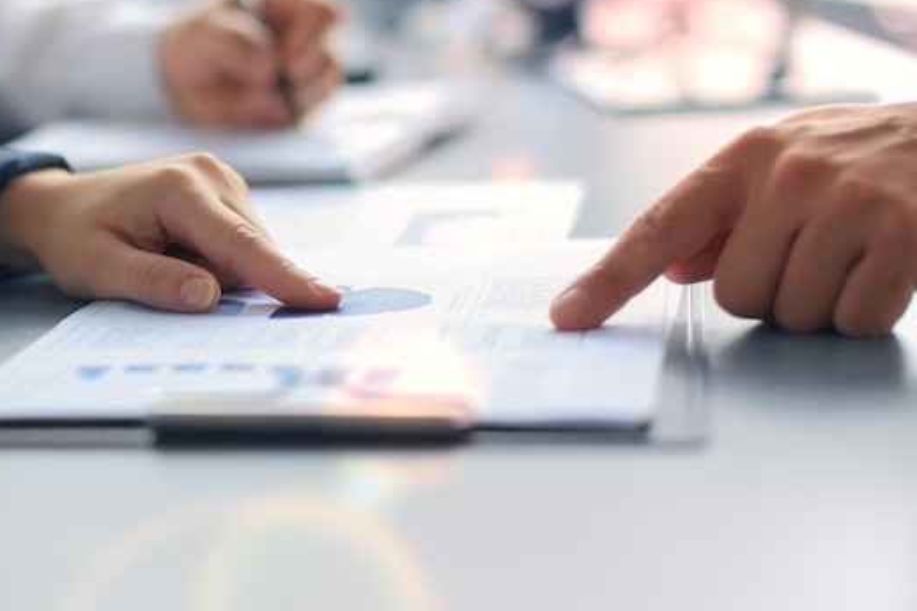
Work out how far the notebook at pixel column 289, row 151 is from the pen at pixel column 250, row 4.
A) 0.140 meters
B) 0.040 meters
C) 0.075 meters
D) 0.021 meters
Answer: A
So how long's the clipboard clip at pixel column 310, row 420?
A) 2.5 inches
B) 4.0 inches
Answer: B
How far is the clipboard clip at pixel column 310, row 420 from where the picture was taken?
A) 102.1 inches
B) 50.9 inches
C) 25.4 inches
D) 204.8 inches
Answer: C
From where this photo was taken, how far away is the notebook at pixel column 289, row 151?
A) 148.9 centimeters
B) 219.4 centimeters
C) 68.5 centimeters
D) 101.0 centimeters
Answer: D
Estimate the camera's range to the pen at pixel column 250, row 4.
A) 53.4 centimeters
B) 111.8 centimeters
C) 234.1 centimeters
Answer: B
